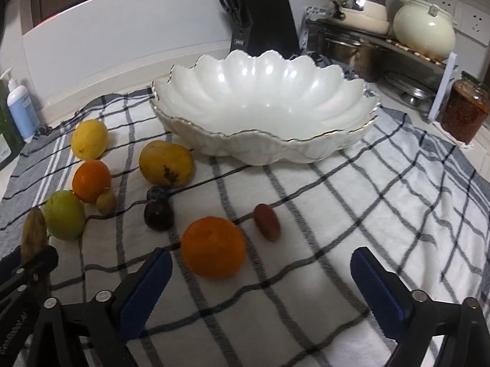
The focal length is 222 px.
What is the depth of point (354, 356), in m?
0.110
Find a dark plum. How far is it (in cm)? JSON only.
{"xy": [159, 214], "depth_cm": 16.9}
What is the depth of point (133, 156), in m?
0.246
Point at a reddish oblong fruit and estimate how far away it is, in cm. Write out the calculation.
Pixel: (267, 227)
Edge pixels: (256, 227), (277, 217)
Size in pixels = √((277 − 256)² + (227 − 217)²) = 23 px
Physical size ≈ 1.9 cm
Depth = focal length × physical size / size in pixels = 222 × 1.9 / 23 = 18.3 cm
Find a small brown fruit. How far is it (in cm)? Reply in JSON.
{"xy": [106, 202], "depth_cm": 17.5}
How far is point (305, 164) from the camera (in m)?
0.243
